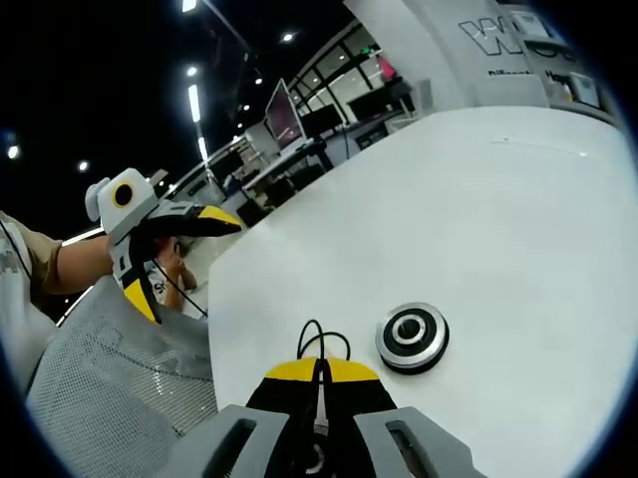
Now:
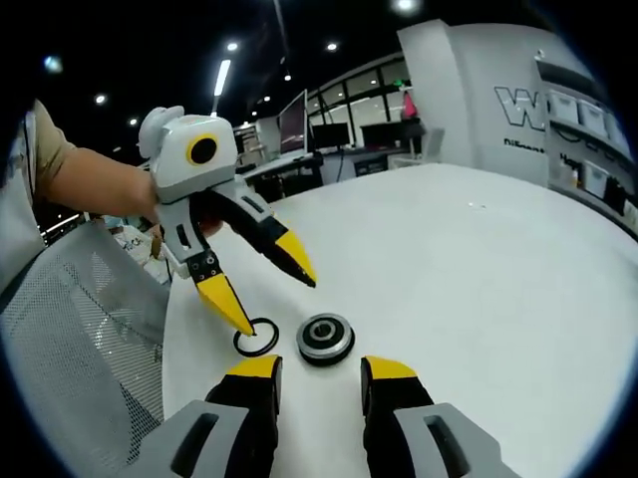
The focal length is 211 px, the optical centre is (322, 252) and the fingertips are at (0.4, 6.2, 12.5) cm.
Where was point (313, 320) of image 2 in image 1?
[392, 316]
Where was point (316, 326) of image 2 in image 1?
[399, 324]
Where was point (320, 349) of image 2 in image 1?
[412, 355]
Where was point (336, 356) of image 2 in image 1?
[431, 360]
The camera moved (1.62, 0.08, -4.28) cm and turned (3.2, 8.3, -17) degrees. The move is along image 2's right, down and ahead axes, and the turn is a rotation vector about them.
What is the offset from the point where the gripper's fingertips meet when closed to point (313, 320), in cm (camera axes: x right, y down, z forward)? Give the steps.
In image 1: (392, 316)
Lens distortion: too large to triangulate
Depth ≈ 16.2 cm
Right of the camera ≈ -0.7 cm
Down from the camera ≈ 5.4 cm
From the fingertips = (right, down, depth) − fingertips = (-0.7, 5.4, 16.2) − (0.4, 6.2, 12.5) = (-1.1, -0.8, 3.7) cm
Between the fingers? no
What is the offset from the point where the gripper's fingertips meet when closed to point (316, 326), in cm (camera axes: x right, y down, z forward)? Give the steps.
In image 1: (399, 324)
Lens distortion: too large to triangulate
Depth ≈ 15.3 cm
Right of the camera ≈ -0.4 cm
Down from the camera ≈ 5.6 cm
From the fingertips = (right, down, depth) − fingertips = (-0.4, 5.6, 15.3) − (0.4, 6.2, 12.5) = (-0.8, -0.6, 2.8) cm
Between the fingers? no
